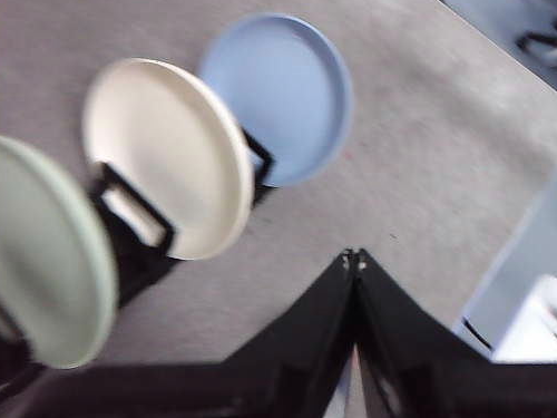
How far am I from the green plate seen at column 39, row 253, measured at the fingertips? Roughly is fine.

about 369 millimeters

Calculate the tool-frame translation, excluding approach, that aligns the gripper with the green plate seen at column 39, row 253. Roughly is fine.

left by 248 millimeters and down by 135 millimeters

